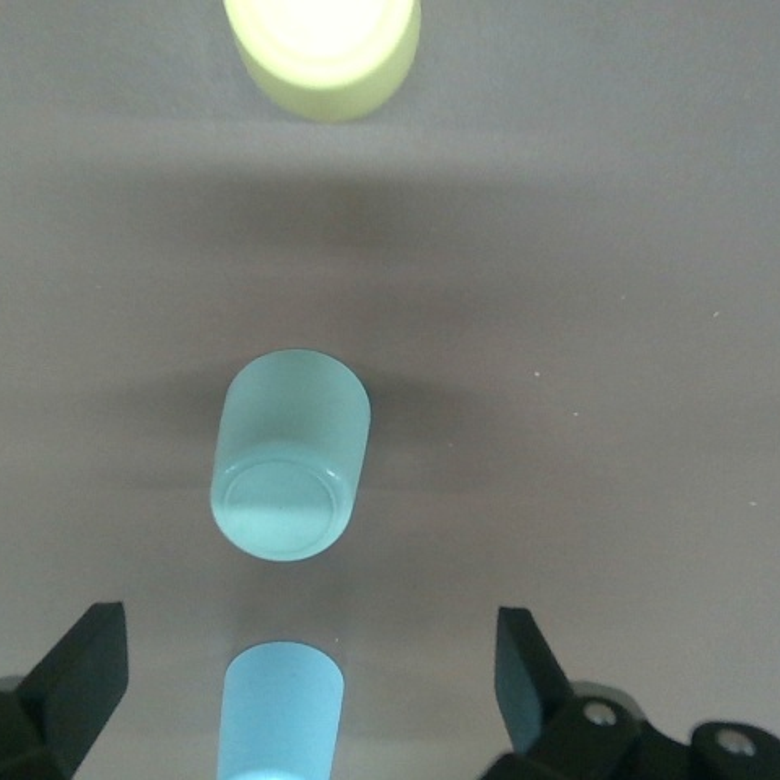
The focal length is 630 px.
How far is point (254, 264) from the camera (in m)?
0.292
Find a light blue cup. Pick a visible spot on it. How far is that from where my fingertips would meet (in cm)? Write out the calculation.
Where the fingertips would meet: at (318, 621), depth ≈ 16.4 cm
Light blue cup: at (277, 715), depth ≈ 34.5 cm
Ahead = object depth − fingertip depth = 34.5 − 16.4 = 18.1 cm
Right of the fingertips ≈ -3.5 cm
Down from the fingertips ≈ 11.9 cm
Straight-line distance = √(ahead² + right² + down²) = √(18.1² + (-3.5)² + 11.9²) = 21.9 cm
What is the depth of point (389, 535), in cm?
35.4
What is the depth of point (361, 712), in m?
0.411
